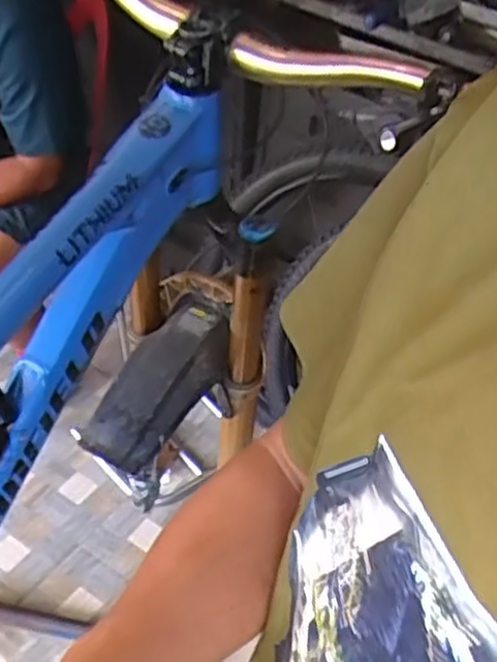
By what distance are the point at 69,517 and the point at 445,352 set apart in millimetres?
1452

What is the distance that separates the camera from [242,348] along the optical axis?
89.6cm

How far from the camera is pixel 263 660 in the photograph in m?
0.39

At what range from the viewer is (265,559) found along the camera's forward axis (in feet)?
1.26

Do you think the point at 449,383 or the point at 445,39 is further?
the point at 445,39

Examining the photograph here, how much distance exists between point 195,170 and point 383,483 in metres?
0.49

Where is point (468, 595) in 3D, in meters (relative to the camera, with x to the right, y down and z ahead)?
(0.071, 0.085, 0.229)

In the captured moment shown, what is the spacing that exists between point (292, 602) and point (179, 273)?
2.107 feet

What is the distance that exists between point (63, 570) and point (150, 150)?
43.97 inches

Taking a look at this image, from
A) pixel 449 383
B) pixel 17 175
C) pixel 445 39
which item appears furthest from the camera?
pixel 17 175

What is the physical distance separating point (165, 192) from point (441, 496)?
0.50 meters

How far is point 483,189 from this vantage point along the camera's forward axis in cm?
26.2

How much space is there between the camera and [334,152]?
4.943 ft

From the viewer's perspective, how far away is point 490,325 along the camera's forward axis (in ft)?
0.81

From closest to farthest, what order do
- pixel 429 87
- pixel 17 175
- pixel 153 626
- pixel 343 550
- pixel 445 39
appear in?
pixel 343 550
pixel 153 626
pixel 429 87
pixel 445 39
pixel 17 175

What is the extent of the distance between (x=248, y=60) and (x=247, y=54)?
1.2cm

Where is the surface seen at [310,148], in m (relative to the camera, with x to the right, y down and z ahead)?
(0.126, -0.361, 1.534)

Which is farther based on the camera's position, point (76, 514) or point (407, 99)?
point (76, 514)

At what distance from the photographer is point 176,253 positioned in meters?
0.94

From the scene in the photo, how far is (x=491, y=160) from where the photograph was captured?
0.26 meters

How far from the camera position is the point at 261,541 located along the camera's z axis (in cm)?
38.7

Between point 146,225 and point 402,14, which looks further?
point 402,14

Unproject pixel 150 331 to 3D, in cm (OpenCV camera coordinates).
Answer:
(-12.5, 0.2, 96.8)
